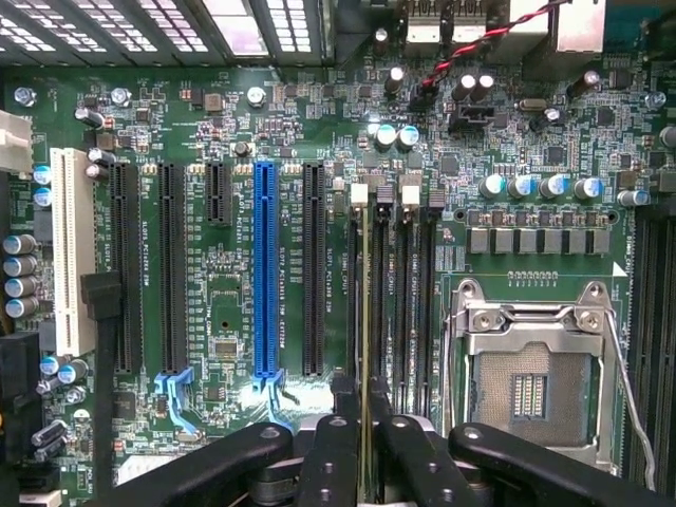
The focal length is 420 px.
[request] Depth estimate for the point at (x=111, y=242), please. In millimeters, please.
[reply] 180 mm.
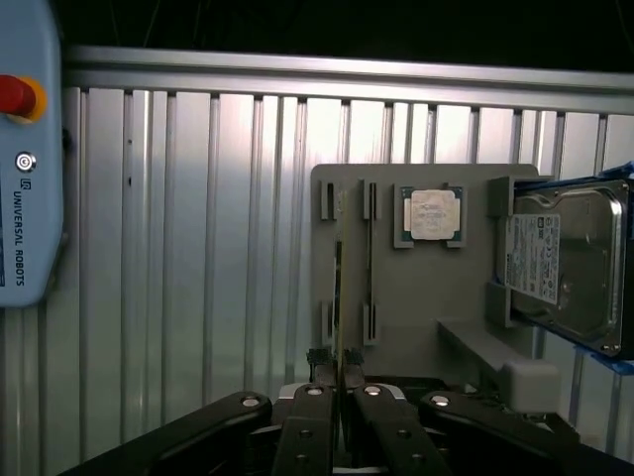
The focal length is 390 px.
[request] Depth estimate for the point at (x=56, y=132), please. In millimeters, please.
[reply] 321 mm.
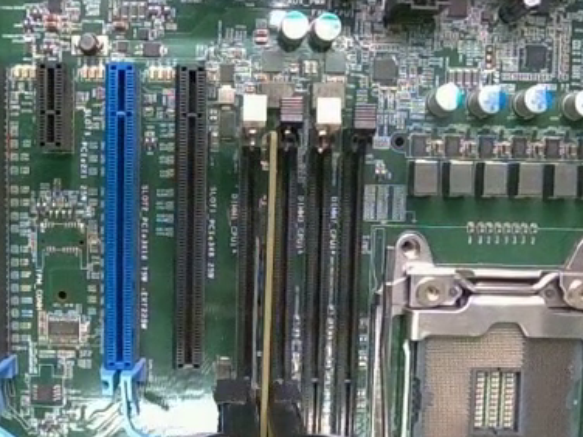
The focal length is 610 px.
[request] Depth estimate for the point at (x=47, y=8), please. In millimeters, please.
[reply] 178 mm.
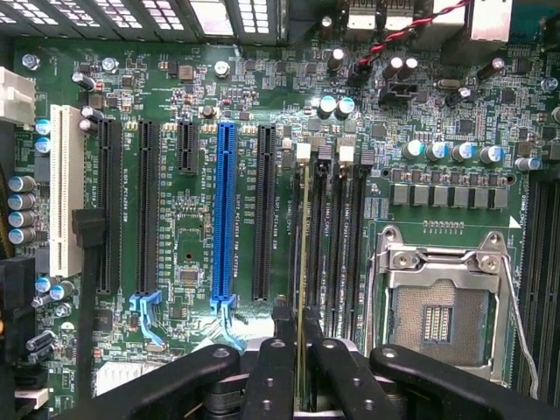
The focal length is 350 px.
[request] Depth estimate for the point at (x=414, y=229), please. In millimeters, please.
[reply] 184 mm.
